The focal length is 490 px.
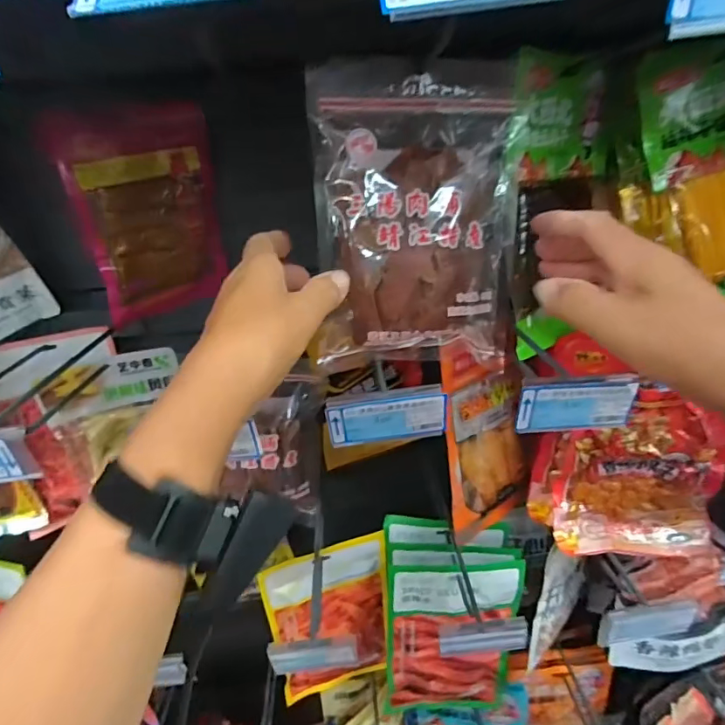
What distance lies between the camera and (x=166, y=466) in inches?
9.34

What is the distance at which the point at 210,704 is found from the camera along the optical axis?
3.322 ft

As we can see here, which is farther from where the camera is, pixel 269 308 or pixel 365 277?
pixel 365 277

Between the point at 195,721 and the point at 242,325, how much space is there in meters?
1.074

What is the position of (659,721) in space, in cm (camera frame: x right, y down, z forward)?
(43.3, 52.2, 71.9)

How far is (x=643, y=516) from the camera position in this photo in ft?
1.827

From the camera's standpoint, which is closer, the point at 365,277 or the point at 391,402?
the point at 391,402

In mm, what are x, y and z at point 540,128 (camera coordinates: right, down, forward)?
(163, -215, 456)

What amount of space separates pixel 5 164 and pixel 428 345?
48.0cm

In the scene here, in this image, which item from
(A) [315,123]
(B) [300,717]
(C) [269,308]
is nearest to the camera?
(C) [269,308]

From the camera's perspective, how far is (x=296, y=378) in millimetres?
546

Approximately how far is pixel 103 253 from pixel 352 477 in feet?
1.468

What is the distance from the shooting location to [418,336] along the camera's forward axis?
0.416 meters

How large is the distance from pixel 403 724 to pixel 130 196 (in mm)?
852

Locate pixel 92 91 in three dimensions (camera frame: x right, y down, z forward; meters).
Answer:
(-0.266, -0.267, 0.485)

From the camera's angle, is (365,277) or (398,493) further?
(398,493)

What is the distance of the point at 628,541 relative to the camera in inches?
21.77

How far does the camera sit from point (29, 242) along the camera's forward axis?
57.9cm

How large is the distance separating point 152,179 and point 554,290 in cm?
45.2

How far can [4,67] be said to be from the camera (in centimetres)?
43.2

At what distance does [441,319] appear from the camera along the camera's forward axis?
411mm

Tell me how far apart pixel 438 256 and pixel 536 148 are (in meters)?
0.162

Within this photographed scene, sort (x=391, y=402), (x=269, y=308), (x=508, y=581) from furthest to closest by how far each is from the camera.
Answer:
(x=508, y=581)
(x=391, y=402)
(x=269, y=308)
